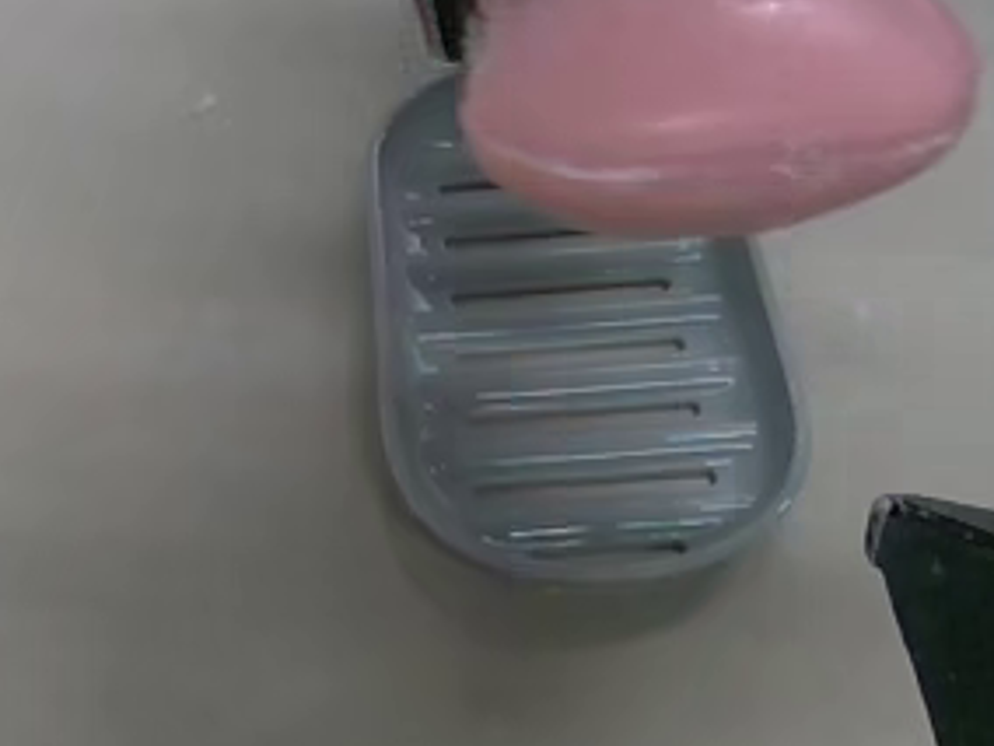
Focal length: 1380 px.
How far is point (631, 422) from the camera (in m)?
0.188
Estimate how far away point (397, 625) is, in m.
0.171
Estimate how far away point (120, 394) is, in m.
0.197
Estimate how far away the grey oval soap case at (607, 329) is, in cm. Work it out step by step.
Real span ≈ 5.6 cm
Opposite edges: (376, 329), (771, 329)
Span in the image = 771 - 376 = 395 px
Depth = focal length · real span / span in the image = 1380 · 5.6 / 395 = 19.6 cm
